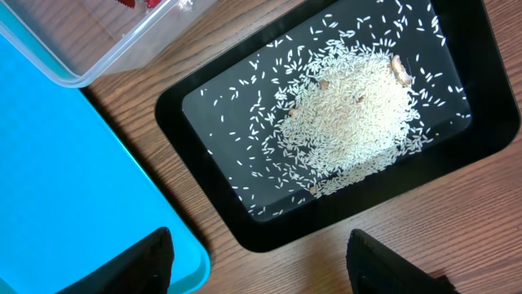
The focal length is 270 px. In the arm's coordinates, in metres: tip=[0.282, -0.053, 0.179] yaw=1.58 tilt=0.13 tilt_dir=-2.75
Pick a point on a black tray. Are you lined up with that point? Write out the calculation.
Black tray: pixel (471, 139)
Where the gripper would land: (268, 125)
Error right in the picture ≈ 0.199 m
Error up in the picture ≈ -0.008 m
Picture right, in the arm's axes = (cos(yaw), sin(yaw)) = (cos(1.58), sin(1.58)) = (-0.009, 1.000)
Picture up, in the arm's axes = (-sin(yaw), cos(yaw)) = (-1.000, -0.009)
Move = error right × picture right + error up × picture up = 0.199 × (-0.009, 1.000) + (-0.008) × (-1.000, -0.009) = (0.006, 0.199) m
Goal = tip + move = (0.282, -0.053) + (0.006, 0.199) = (0.288, 0.146) m
Distance to move = √(0.006² + 0.199²) = 0.199 m
Lined up (within 0.02 m)? 0.199 ≥ 0.02, so no
